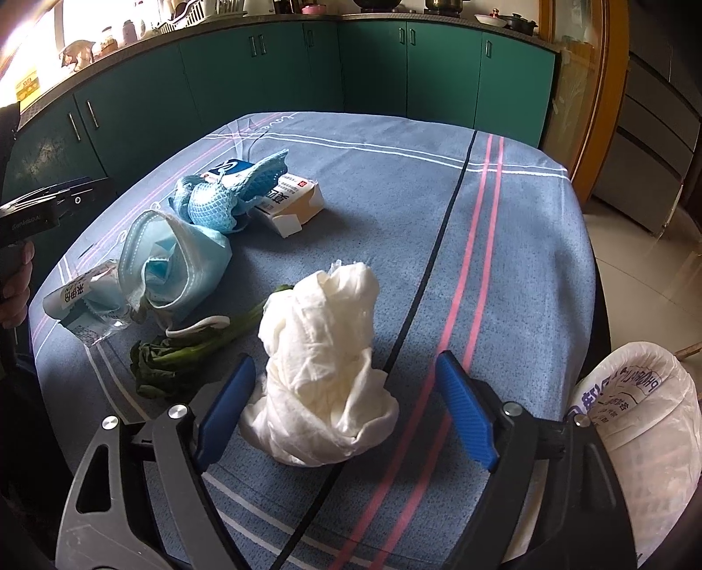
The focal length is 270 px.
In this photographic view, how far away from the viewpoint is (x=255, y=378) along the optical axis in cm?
10.8

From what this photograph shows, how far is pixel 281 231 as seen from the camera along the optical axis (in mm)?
169

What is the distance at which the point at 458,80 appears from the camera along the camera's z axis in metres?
1.09

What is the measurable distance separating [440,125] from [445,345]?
0.31 m

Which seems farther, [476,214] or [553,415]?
[476,214]

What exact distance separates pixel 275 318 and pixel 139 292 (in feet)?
0.28

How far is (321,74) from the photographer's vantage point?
1.16 metres

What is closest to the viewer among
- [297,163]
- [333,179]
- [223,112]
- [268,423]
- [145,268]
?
[268,423]

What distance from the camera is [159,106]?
526 millimetres

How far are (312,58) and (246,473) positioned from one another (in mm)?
1582

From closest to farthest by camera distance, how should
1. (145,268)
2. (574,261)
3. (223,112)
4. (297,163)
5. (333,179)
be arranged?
(145,268) < (574,261) < (333,179) < (297,163) < (223,112)

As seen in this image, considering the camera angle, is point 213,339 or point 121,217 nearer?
point 213,339

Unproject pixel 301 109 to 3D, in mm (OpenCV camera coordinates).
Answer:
(-239, -892, 1159)

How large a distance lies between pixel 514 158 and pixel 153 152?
0.89 meters

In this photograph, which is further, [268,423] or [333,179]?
[333,179]

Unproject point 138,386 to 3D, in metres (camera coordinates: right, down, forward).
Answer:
(-0.098, 0.048, 0.092)

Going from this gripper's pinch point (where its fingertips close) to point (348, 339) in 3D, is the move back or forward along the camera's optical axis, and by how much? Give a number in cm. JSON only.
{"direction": "back", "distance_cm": 3.9}

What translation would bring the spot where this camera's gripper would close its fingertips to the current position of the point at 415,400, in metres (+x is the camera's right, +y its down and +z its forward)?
(0.029, 0.015, -0.020)

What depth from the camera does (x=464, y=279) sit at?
148 millimetres

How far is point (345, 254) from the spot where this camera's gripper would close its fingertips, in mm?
65

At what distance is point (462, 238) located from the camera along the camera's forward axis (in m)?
0.17

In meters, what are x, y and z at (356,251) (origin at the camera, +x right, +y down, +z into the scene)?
(0.005, -0.021, 0.166)

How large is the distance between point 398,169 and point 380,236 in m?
0.10

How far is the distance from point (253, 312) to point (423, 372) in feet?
0.29

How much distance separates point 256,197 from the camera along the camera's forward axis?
158 mm

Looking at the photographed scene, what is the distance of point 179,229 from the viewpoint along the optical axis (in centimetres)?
11.2

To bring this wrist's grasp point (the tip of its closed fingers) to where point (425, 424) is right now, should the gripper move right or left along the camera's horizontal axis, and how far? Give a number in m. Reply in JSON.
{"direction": "right", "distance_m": 0.032}
